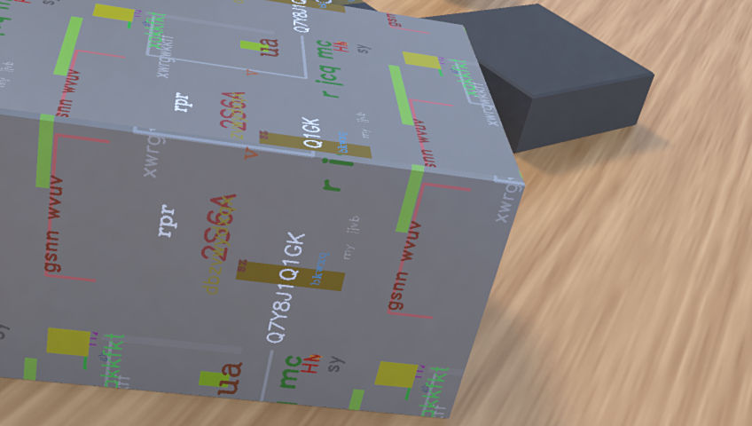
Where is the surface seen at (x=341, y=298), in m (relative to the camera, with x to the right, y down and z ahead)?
(-0.007, 0.017, 0.231)

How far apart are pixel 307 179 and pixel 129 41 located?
0.168 feet

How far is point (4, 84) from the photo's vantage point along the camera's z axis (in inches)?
8.21

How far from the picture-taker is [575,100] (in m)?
0.371

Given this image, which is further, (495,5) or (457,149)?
(495,5)

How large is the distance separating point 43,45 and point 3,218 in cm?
3.6

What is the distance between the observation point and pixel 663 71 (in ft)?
1.489

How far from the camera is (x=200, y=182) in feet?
0.698

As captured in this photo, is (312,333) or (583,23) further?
(583,23)

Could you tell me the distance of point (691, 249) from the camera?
13.34 inches

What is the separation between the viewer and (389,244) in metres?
0.225

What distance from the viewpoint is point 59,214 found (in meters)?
0.214

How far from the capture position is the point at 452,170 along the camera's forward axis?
0.217 metres

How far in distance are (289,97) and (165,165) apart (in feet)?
0.104

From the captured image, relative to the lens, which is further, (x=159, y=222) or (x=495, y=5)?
(x=495, y=5)

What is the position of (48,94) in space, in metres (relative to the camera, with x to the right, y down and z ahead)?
(-0.060, -0.022, 0.209)

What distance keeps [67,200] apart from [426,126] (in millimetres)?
71
